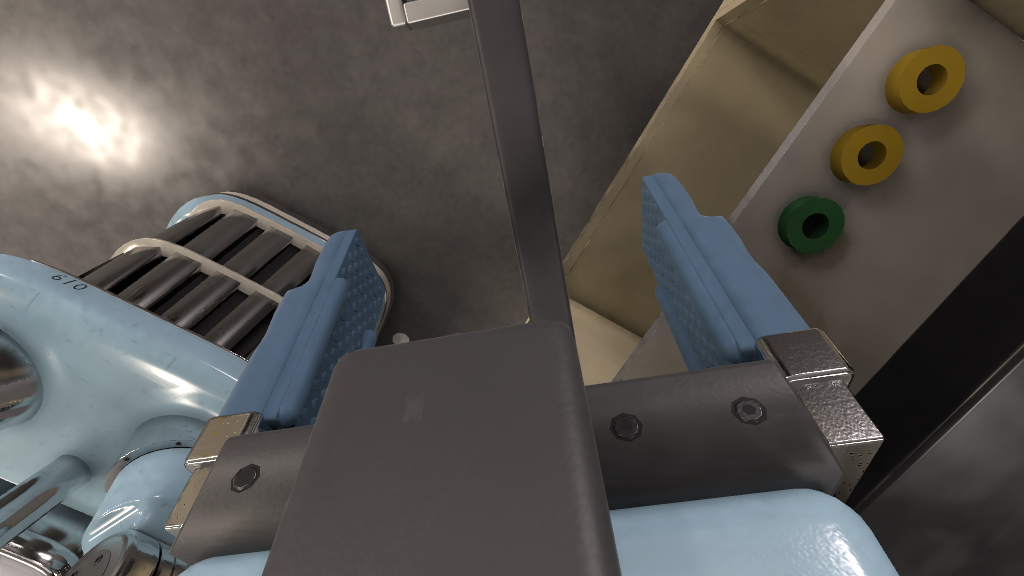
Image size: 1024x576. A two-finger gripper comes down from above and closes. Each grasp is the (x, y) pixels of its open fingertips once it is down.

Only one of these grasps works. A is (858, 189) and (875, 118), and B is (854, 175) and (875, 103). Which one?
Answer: A

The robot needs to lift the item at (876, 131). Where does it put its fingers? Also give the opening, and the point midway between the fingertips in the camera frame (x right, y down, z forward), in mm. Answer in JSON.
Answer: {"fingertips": [[850, 192], [871, 114]], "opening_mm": 79, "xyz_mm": [365, -140, 472]}

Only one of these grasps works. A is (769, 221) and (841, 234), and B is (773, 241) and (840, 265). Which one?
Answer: A

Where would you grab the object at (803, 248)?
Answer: [[789, 257], [824, 187]]

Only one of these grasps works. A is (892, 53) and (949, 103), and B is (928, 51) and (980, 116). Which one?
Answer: A

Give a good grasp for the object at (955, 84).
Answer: [[913, 123], [924, 35]]

